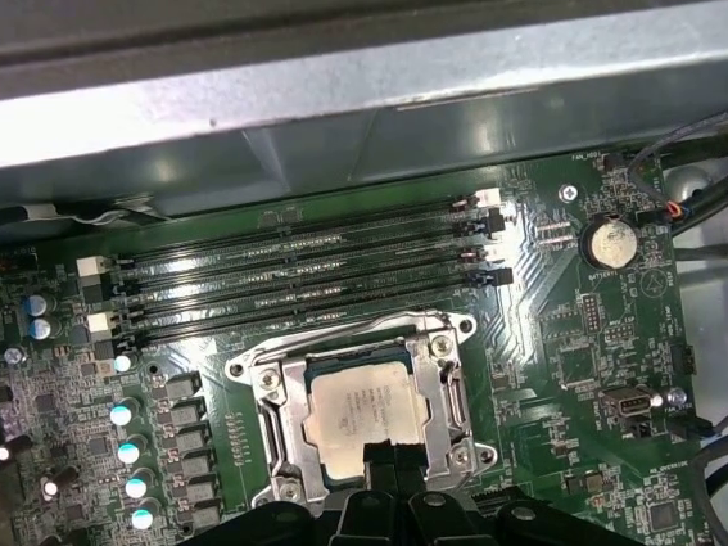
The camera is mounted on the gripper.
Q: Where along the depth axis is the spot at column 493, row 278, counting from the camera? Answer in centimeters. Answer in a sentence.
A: The range from the camera to the spot at column 493, row 278 is 19.8 centimetres.
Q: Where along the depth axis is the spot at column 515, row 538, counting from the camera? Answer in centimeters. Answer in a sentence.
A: The range from the camera to the spot at column 515, row 538 is 10.4 centimetres.
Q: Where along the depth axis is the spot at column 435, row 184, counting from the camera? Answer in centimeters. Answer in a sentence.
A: The range from the camera to the spot at column 435, row 184 is 20.8 centimetres.
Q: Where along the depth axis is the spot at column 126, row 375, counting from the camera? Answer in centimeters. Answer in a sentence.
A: The range from the camera to the spot at column 126, row 375 is 20.2 centimetres.
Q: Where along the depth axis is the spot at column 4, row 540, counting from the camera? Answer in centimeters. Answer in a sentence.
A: The range from the camera to the spot at column 4, row 540 is 19.4 centimetres.
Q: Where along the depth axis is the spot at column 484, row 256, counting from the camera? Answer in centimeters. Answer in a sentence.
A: The range from the camera to the spot at column 484, row 256 is 19.8 centimetres.
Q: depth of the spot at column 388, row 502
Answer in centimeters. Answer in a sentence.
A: Along the camera's viewing axis, the spot at column 388, row 502 is 11.3 centimetres out.
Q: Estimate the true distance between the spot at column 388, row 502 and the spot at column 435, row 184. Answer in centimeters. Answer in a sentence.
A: The distance of the spot at column 388, row 502 from the spot at column 435, row 184 is about 13.1 centimetres.
